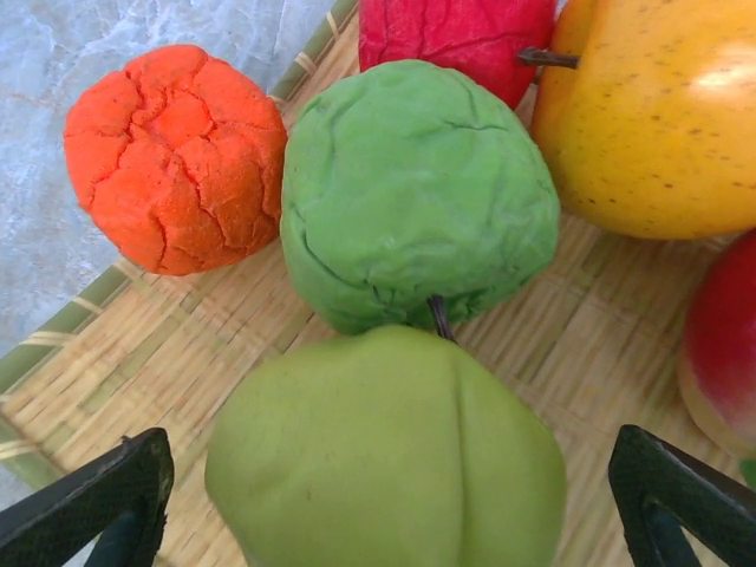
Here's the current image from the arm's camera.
Prompt: If the camera wanted to lean toward the yellow-orange fruit at pixel column 662, row 118, which way would it lean, left or right?
Response: Right.

Prompt: Which side of the yellow-orange fruit at pixel column 662, row 118, right or left as the camera sees it, would you poke so that it slides farther from the green pear at pixel column 390, row 461?
Response: Left.

Prompt: Suppose a depth sensor's output is colored so far things are bright and near things are dark. Which of the green pear at pixel column 390, row 461 or the red fruit at pixel column 455, row 41 shows up darker?
Response: The green pear.

Prompt: If the photo were rotated 90 degrees clockwise, which would be further left: the green pear at pixel column 390, row 461 or the crinkled orange ball at pixel column 177, row 154?
Response: The green pear.

Prompt: For the quickest grab of the red apple at pixel column 723, row 354, should the gripper parked at the left or right edge of the picture be used?
Response: Right.

Prompt: To protect a centred gripper from the crinkled orange ball at pixel column 177, row 154, on which side should a bumper pad go, right or left?
Response: Left.

